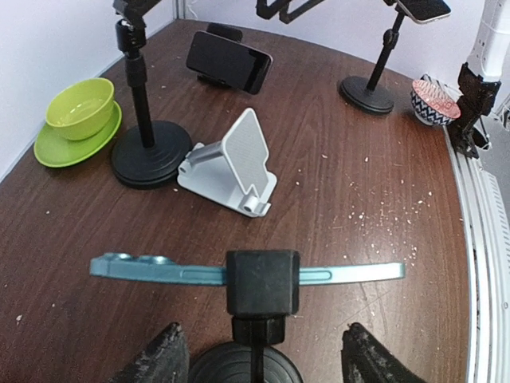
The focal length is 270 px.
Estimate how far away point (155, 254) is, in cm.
26.6
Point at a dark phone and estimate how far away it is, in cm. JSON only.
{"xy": [227, 61], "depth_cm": 39.1}
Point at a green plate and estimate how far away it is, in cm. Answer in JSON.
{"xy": [53, 151], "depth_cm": 30.9}
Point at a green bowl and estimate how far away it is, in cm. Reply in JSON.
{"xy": [80, 109], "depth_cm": 34.4}
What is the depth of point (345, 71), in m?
0.52
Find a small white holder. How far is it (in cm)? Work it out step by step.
Location: (217, 171)
Edge pixels: (217, 202), (255, 116)
Size in the image = √((255 - 217)² + (202 - 116)²) = 94 px
Physical size ≈ 10.5 cm
Distance from the camera = focal length · physical size / size in the image = 270 · 10.5 / 94 = 30.2 cm
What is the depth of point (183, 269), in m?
0.10
